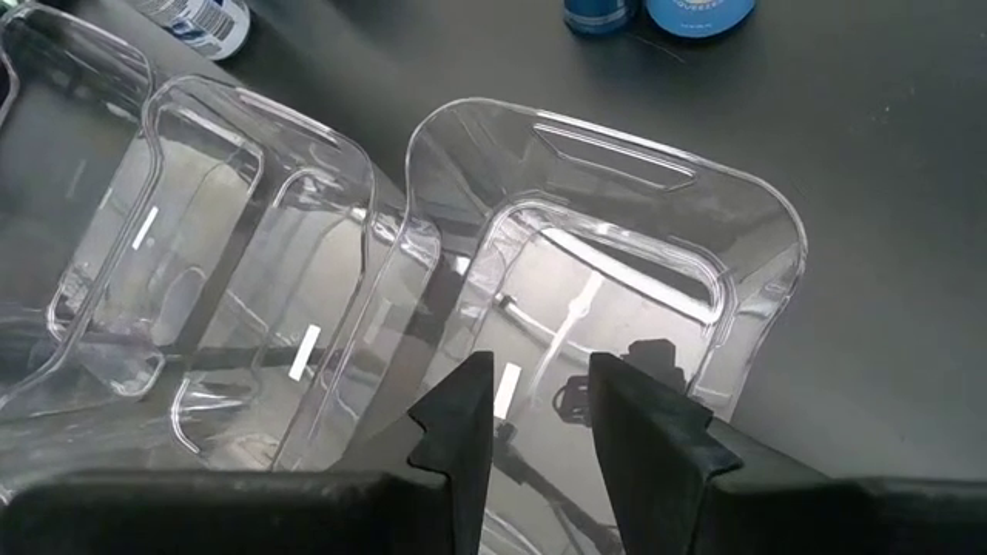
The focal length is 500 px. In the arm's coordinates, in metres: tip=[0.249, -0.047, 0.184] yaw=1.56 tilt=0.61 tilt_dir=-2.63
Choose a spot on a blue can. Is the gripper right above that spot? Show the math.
Blue can: pixel (591, 23)
Where the gripper would land: (627, 364)
Offset right in the picture ≈ -0.011 m
Offset up in the picture ≈ 0.212 m
Picture right, in the arm's axes = (cos(yaw), sin(yaw)) = (cos(1.56), sin(1.56)) = (0.011, 1.000)
Picture up, in the arm's axes = (-sin(yaw), cos(yaw)) = (-1.000, 0.011)
Move = offset right · picture right + offset up · picture up = -0.011 · (0.011, 1.000) + 0.212 · (-1.000, 0.011) = (-0.212, -0.009) m
Goal = tip + move = (0.249, -0.047) + (-0.212, -0.009) = (0.037, -0.056) m
Distance to move = √((-0.212)² + (-0.009)²) = 0.212 m
Lined up (within 0.02 m)? 0.212 ≥ 0.02, so no
